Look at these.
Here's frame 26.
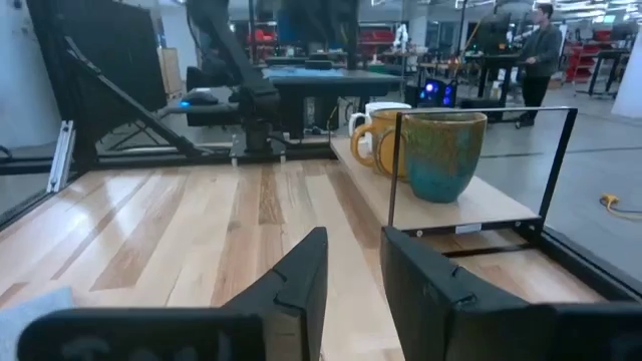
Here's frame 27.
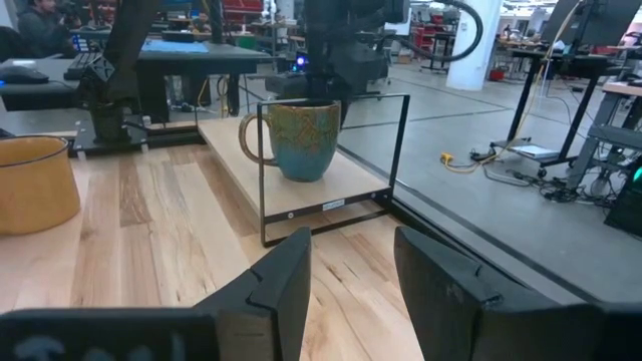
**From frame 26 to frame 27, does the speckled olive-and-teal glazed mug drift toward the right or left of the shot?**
left

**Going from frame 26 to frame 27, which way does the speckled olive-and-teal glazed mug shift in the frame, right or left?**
left

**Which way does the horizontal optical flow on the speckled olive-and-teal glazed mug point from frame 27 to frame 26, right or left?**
right

